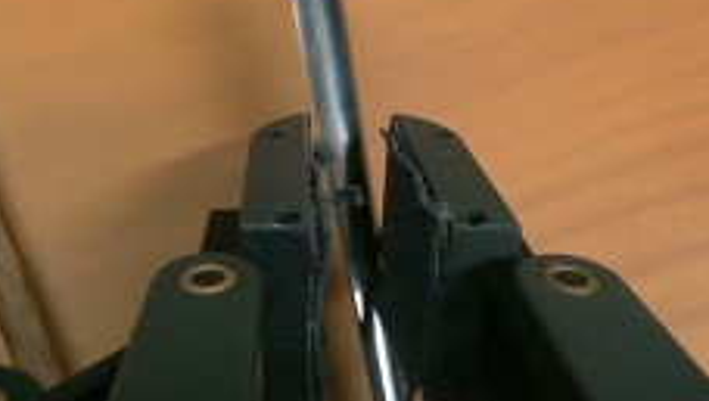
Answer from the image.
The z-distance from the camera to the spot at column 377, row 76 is 5.4 inches.
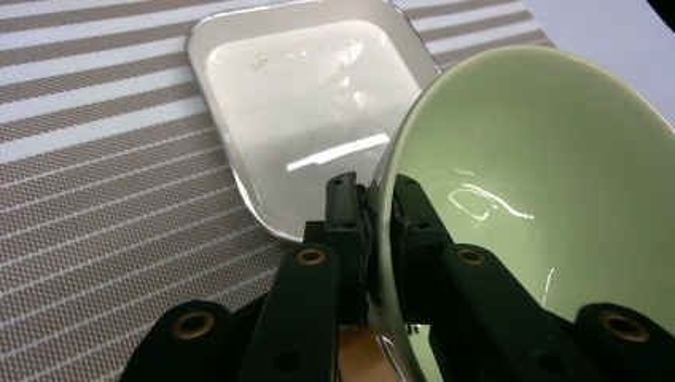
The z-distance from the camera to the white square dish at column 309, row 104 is 8.6 inches.
